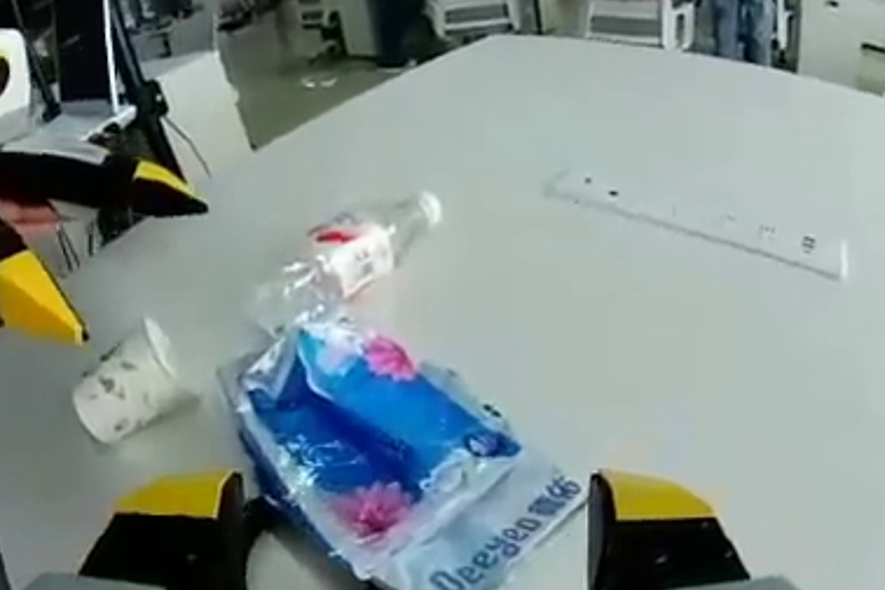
**Question:** I need the length of the small bottle near x=357, y=249. No need to be exact. Spell it out.
**Answer:** One hundred seventy-seven millimetres.

**Question:** is the small bottle near x=357, y=249 over 28 millimetres wide
(Y/N)
**Answer:** Y.

**Question:** For this image, determine the depth of the small bottle near x=357, y=249. No need to be exact. Spell it out.
**Answer:** Three hundred sixty-eight millimetres.

